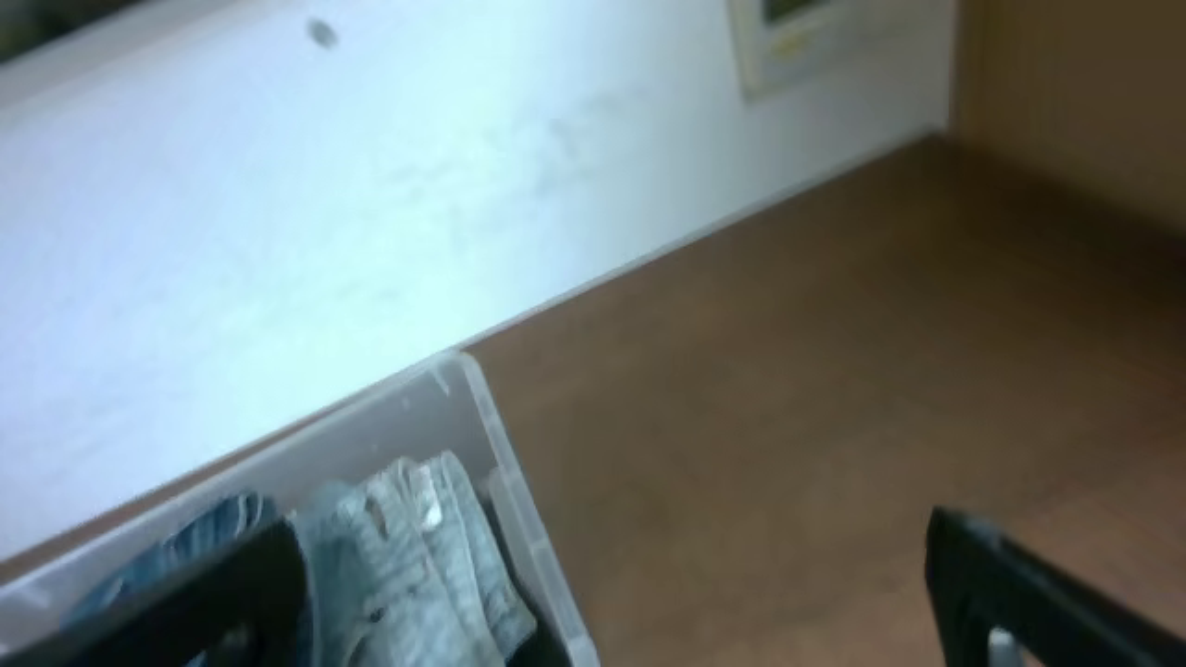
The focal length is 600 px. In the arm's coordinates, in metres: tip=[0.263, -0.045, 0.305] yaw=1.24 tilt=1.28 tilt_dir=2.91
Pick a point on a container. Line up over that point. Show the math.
Container: pixel (427, 414)
Where the gripper would land: below the image
Error right in the image ≈ -0.202 m
Error up in the image ≈ 0.253 m
Image right, in the arm's axes = (cos(yaw), sin(yaw)) = (cos(1.24), sin(1.24)) = (0.325, 0.946)
Image up, in the arm's axes = (-sin(yaw), cos(yaw)) = (-0.946, 0.325)
Move = error right × image right + error up × image up = -0.202 × (0.325, 0.946) + 0.253 × (-0.946, 0.325) = (-0.305, -0.109) m
Target = tip + move = (0.263, -0.045) + (-0.305, -0.109) = (-0.042, -0.154) m
Length of the move = √((-0.305)² + (-0.109)²) = 0.324 m
Lined up already (within 0.02 m)? 0.324 ≥ 0.02, so no
